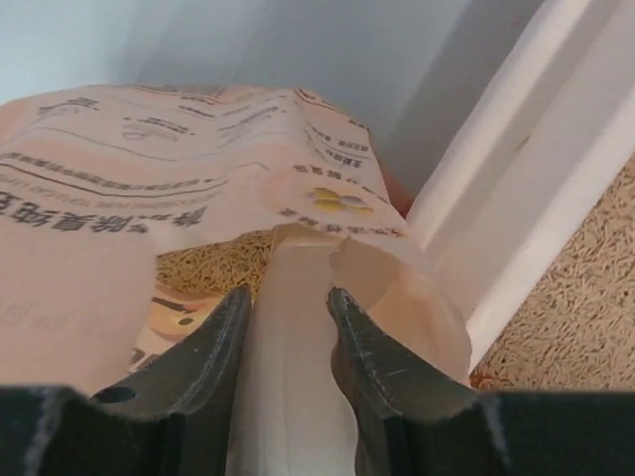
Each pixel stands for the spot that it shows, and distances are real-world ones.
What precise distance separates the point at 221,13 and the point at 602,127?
268 mm

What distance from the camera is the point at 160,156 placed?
181 millimetres

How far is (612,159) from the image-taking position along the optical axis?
15.5 cm

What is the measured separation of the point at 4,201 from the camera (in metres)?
0.145

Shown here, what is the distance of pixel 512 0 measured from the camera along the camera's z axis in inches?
12.11

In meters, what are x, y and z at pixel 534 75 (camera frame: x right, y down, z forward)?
(0.086, -0.065, 0.206)

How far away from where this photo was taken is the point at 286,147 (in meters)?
0.177

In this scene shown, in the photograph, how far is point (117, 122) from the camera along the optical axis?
19.6cm

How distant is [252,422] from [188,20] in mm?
320

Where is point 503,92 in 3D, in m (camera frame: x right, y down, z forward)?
(0.075, -0.059, 0.210)

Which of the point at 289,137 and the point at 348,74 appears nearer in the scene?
the point at 289,137

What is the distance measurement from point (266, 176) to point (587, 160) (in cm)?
9.7

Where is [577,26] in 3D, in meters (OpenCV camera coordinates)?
(0.100, -0.081, 0.200)

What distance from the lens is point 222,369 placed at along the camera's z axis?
8.8cm

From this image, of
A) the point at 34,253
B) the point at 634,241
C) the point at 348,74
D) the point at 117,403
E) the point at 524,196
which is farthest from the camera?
the point at 348,74

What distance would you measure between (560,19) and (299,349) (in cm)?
17.3

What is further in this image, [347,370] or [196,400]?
[347,370]

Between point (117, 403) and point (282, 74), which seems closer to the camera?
point (117, 403)

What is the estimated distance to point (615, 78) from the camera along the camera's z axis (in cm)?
16.4

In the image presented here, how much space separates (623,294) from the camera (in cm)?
30.1

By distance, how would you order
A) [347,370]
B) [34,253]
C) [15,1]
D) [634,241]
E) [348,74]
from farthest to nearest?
[15,1]
[348,74]
[634,241]
[34,253]
[347,370]

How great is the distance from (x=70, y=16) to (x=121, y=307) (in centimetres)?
32.5

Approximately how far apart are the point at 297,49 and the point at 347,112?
0.053 metres
